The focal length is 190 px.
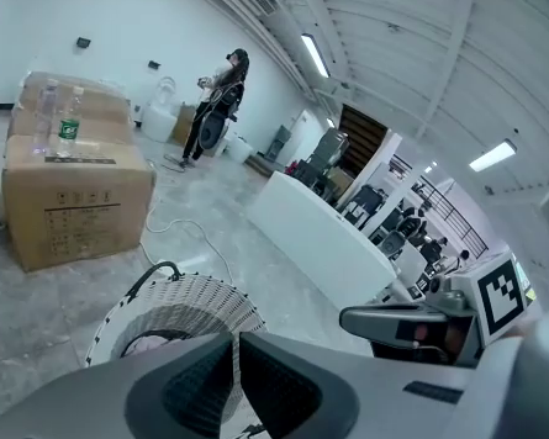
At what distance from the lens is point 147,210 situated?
2.276ft

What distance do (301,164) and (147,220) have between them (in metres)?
3.76

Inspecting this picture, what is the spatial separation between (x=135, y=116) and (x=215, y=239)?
269.1cm

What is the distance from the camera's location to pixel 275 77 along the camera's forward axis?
3885 millimetres

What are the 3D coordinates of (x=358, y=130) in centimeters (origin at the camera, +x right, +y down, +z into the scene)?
(218.8, -228.4, 460.0)

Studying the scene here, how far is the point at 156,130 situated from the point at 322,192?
3362 mm

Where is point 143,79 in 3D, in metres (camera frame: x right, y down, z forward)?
(-1.802, -2.202, 2.041)

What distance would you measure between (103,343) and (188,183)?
1.80 metres

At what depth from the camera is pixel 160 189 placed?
1372mm

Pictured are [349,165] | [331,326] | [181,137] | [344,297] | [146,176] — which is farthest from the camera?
[349,165]

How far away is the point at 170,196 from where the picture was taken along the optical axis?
1.37 m

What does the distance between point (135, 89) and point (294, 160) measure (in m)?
4.56

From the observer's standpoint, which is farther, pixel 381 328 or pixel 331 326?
pixel 331 326

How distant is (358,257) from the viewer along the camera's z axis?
59.44 inches

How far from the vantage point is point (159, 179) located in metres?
1.49

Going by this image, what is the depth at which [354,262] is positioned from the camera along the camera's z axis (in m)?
1.52

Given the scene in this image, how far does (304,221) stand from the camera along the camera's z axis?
1.71m

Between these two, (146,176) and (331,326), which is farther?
(331,326)

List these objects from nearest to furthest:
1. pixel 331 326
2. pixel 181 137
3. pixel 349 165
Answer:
pixel 331 326 → pixel 181 137 → pixel 349 165

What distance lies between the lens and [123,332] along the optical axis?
287 millimetres

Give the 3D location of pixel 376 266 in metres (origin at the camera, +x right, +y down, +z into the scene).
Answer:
(0.843, 0.363, 1.448)

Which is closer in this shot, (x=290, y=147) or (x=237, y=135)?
(x=237, y=135)

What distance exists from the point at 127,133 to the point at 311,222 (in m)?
1.49
